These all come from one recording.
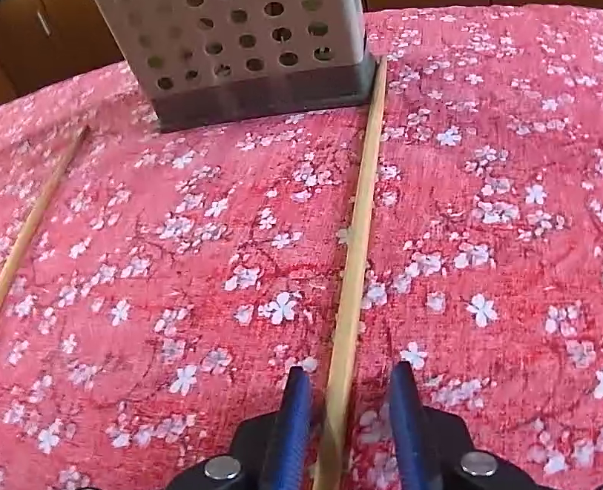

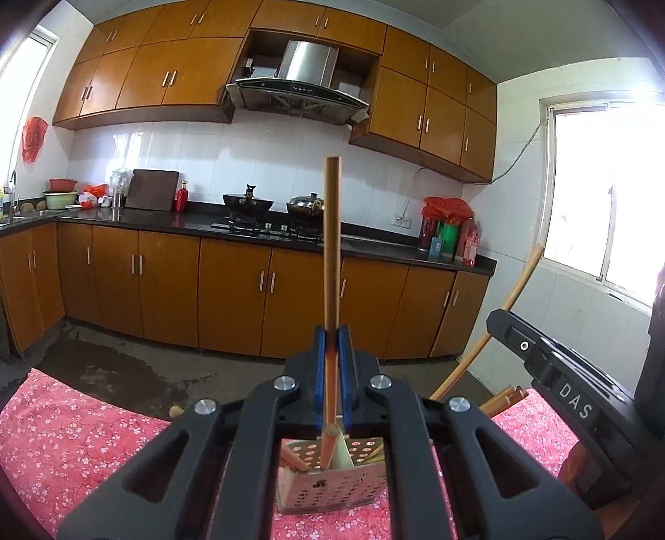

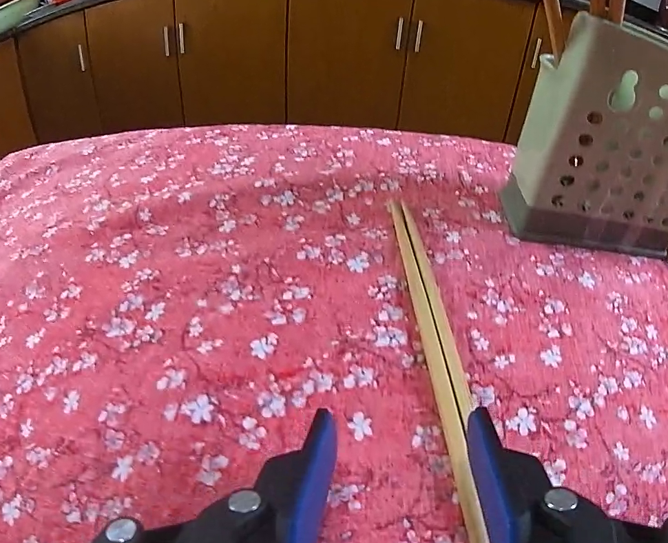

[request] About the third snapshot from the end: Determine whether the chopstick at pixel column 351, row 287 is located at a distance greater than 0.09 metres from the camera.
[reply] yes
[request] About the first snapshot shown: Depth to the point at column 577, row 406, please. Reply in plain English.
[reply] 0.106 metres or so.
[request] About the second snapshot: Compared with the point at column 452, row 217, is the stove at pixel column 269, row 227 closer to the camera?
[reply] yes
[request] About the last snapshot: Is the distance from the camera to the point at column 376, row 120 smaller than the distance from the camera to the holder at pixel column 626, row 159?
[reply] no
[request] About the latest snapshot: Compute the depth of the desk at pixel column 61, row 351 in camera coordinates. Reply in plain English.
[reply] It's roughly 0.177 metres from the lens.
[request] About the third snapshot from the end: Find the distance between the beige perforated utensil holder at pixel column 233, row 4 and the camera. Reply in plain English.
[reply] Roughly 0.197 metres from the viewpoint.
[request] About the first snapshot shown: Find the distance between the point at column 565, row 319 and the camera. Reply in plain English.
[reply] The camera is 0.125 metres from the point at column 565, row 319.
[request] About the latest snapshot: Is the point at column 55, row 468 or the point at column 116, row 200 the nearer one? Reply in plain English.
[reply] The point at column 55, row 468 is closer.
